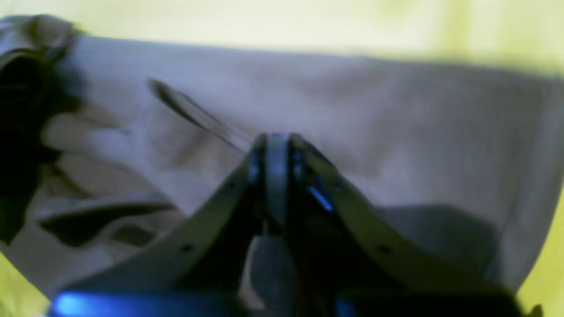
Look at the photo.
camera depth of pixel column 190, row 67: 0.147 m
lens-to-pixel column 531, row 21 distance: 0.117 m
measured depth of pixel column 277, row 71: 0.134 m
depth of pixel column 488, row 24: 0.121 m
